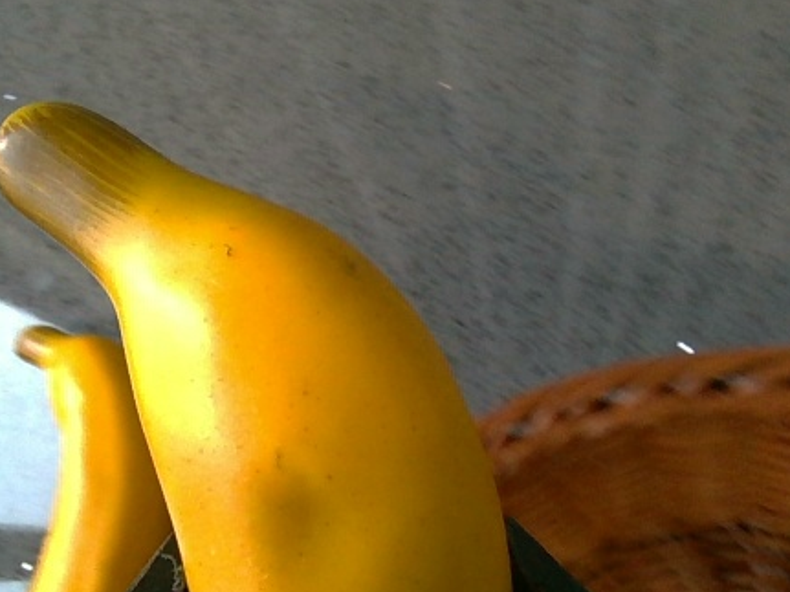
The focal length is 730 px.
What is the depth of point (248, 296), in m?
0.077
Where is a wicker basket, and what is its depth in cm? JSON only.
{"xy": [697, 488], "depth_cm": 18.4}
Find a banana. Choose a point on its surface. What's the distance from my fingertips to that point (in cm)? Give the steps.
Where the fingertips would meet: at (345, 542), depth ≈ 10.0 cm
Banana: at (321, 462), depth ≈ 7.2 cm
Ahead = object depth - fingertip depth = 7.2 - 10.0 = -2.8 cm
Right of the fingertips ≈ -0.5 cm
Down from the fingertips ≈ -1.4 cm
Distance = √(ahead² + right² + down²) = √((-2.8)² + (-0.5)² + (-1.4)²) = 3.2 cm
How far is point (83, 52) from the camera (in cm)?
35.2
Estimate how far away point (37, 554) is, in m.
0.289
